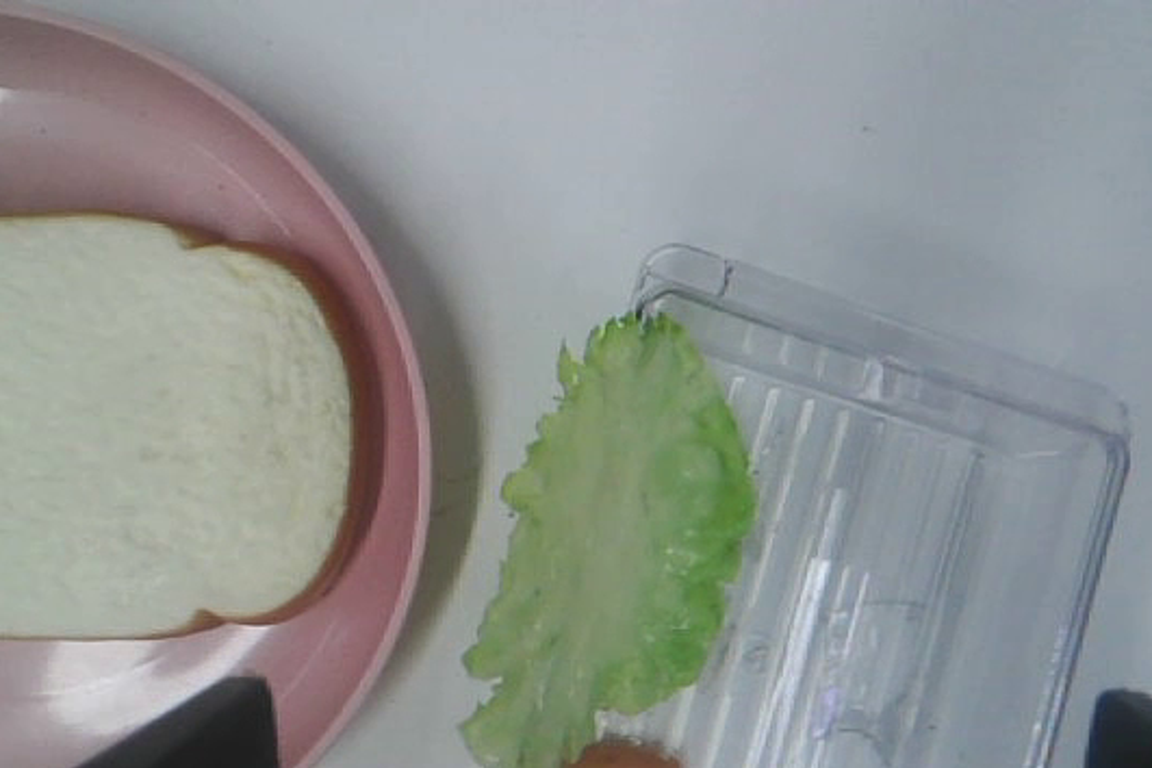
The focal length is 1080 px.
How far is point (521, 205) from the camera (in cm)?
29.6
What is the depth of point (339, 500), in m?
0.268
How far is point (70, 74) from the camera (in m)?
0.262
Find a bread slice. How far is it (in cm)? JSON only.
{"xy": [176, 391], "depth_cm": 25.9}
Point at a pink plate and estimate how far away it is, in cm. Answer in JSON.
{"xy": [105, 124], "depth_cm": 26.9}
